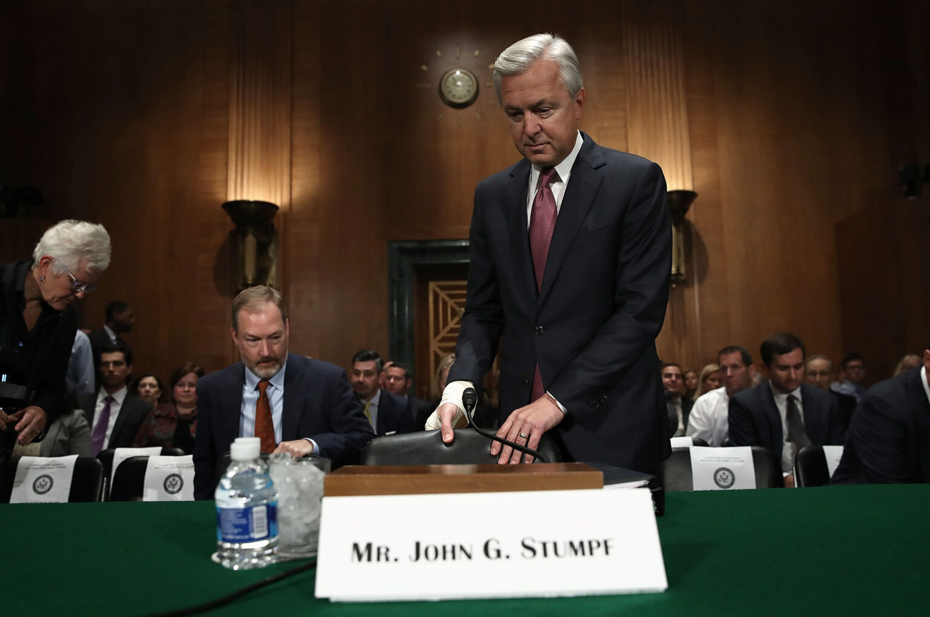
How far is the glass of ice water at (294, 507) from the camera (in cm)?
96.8
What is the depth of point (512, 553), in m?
0.801
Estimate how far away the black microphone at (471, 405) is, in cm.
124.5
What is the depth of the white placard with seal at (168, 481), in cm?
287.3
